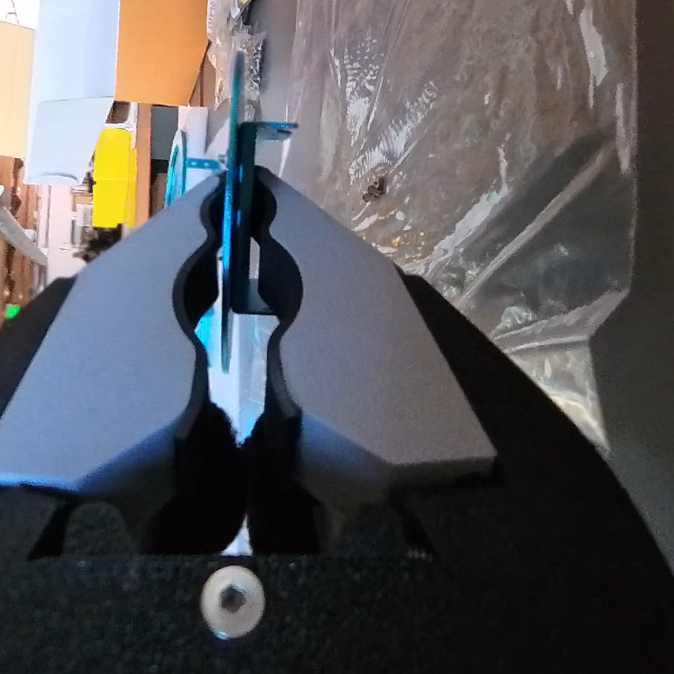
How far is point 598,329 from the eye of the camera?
119 mm

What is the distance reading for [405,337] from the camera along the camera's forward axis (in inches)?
3.47

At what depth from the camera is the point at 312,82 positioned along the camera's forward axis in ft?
0.788

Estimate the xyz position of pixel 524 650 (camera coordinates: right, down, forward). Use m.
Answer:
(0.015, 0.025, 0.057)

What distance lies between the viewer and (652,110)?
0.103 meters

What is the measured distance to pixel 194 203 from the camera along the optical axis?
10.9 cm

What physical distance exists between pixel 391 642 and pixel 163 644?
0.78 inches

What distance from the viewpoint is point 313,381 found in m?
0.080

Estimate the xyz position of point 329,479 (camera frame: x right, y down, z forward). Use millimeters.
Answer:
(-2, 17, 76)

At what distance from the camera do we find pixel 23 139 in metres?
1.116

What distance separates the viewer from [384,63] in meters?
0.183

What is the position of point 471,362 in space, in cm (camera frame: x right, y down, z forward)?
(1.9, 0.2, 8.6)

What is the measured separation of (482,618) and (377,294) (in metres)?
0.049

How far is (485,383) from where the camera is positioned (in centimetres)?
8.4
